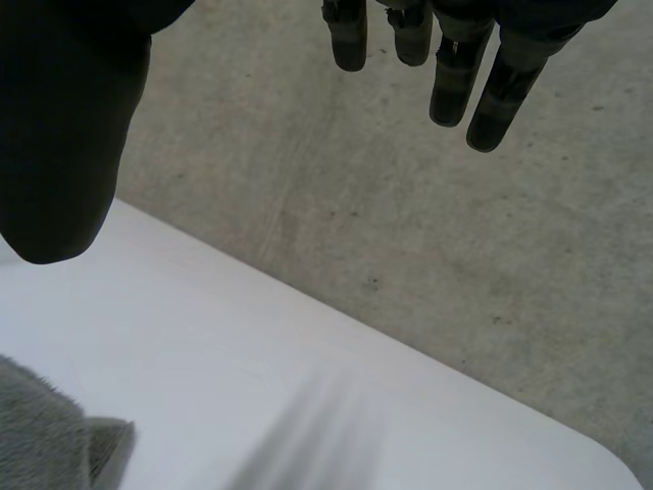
**What is the distance between the camera and point (359, 216)?**
682 millimeters

**Determine whether point (128, 162) is positioned farther from the camera than point (593, 44).**
yes

**Could you estimate how far point (476, 373) is from the camera?**
655 millimeters

**What depth does the camera see point (327, 168) at?**
689 millimeters

**is the camera less than 240 millimeters away from point (239, 418)**
no

**Tell me the distance from the viewpoint to point (357, 469).**
365 millimeters

